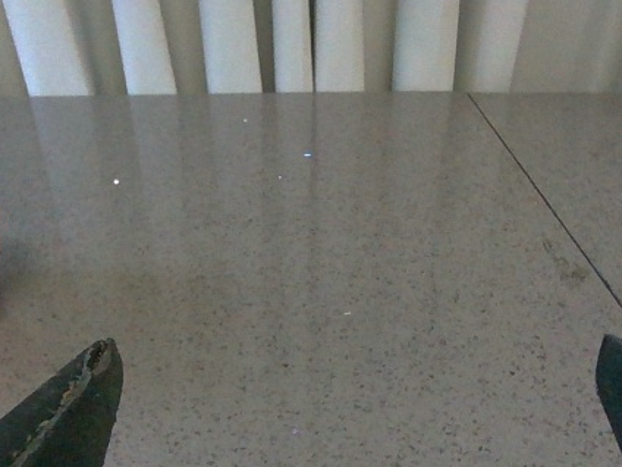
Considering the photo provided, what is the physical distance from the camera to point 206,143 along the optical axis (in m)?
0.57

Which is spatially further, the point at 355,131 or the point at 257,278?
the point at 355,131

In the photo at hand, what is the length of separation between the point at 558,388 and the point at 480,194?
0.691 feet

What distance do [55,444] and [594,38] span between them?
782mm

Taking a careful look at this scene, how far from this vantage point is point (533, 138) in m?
0.58

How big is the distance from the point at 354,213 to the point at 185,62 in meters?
0.37

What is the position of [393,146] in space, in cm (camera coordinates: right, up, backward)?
(7.9, 8.4, -56.3)

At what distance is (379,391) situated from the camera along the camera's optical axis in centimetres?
29.9

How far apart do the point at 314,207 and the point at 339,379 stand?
18.4cm

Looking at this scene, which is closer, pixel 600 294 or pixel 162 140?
pixel 600 294

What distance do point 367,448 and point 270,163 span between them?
315 mm

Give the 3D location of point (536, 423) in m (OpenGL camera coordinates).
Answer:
(0.107, -0.091, -0.283)

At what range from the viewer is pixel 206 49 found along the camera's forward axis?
0.68 metres

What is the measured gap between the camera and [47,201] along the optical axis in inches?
18.53

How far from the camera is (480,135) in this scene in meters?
0.58

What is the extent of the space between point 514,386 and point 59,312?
0.863 ft

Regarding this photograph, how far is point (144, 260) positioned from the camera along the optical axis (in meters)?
0.40

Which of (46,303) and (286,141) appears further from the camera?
(286,141)

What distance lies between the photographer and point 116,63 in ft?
2.31

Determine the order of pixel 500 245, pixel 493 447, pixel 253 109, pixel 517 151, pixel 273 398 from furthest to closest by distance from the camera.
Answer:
pixel 253 109 → pixel 517 151 → pixel 500 245 → pixel 273 398 → pixel 493 447

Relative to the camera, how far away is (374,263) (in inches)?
15.56

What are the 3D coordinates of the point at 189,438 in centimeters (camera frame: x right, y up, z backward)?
(-5.7, -9.6, -27.4)

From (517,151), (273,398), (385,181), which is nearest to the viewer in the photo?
(273,398)
